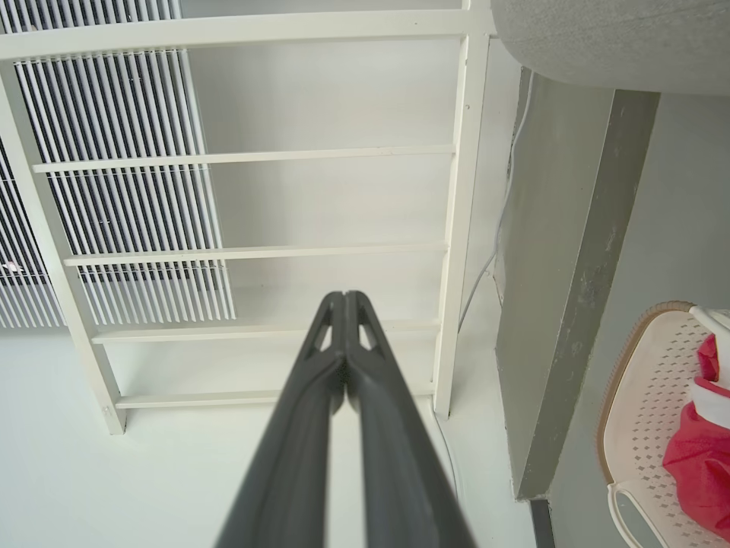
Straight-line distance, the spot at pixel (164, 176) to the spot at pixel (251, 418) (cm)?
Roughly 64.2 cm in a straight line.

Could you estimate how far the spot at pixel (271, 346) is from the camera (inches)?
Roughly 40.4 in from the viewpoint.

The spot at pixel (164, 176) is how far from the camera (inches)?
Roughly 29.6 in from the viewpoint.

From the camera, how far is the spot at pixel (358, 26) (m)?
Around 0.630 m.

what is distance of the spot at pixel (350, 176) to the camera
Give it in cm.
About 98.4 cm from the camera.

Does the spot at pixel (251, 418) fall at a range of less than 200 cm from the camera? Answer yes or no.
yes

